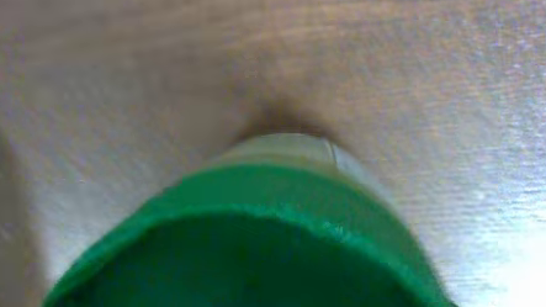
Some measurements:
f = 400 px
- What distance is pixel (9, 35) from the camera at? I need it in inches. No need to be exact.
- Maybe 5 in.
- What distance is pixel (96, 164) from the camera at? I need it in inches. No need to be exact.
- Maybe 6 in.
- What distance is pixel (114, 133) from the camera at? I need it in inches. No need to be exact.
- Maybe 5 in.
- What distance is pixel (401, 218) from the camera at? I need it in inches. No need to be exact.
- Maybe 5 in.
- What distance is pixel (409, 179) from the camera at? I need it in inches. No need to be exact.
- Maybe 5 in.
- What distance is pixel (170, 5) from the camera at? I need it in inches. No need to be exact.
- Maybe 5 in.
